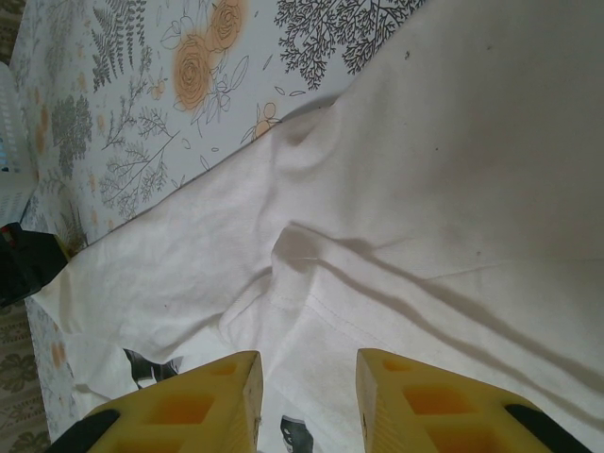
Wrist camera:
Along the gripper's pointing direction, the shirt at [453, 170] lies ahead of the fingertips by 2.1in.
To center on the shirt at [453, 170], the arm must translate right.
